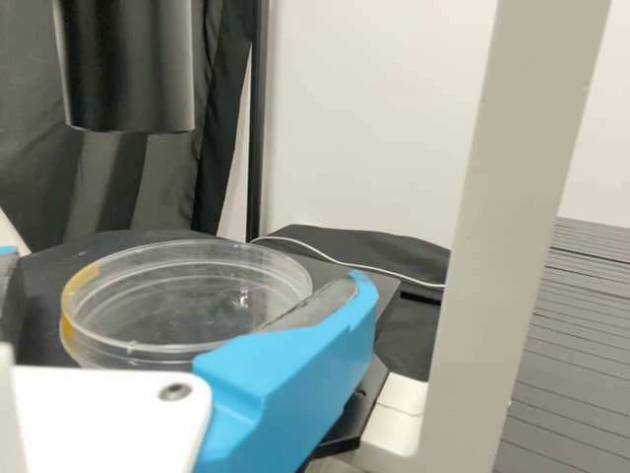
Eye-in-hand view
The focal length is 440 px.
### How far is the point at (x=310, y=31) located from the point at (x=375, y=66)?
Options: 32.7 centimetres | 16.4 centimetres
16.4 centimetres

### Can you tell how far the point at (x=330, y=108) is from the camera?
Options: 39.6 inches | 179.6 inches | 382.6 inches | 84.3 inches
39.6 inches

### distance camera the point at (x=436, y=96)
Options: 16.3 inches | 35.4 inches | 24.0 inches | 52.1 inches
35.4 inches

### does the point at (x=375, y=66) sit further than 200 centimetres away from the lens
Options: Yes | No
No

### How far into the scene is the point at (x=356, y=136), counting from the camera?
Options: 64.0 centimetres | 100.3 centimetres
100.3 centimetres

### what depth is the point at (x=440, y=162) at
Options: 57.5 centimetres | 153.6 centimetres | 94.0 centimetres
94.0 centimetres

